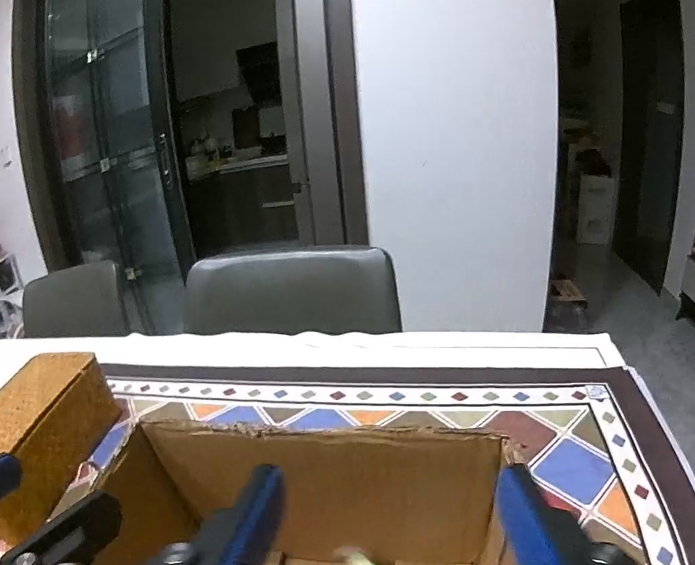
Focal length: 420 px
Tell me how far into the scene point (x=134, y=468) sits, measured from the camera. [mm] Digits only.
218

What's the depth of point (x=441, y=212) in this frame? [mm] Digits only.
1259

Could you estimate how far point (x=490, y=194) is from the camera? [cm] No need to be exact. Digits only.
120

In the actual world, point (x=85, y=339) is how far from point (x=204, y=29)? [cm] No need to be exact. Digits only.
337

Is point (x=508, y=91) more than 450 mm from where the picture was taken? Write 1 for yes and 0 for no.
1

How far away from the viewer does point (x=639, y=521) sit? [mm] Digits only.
248

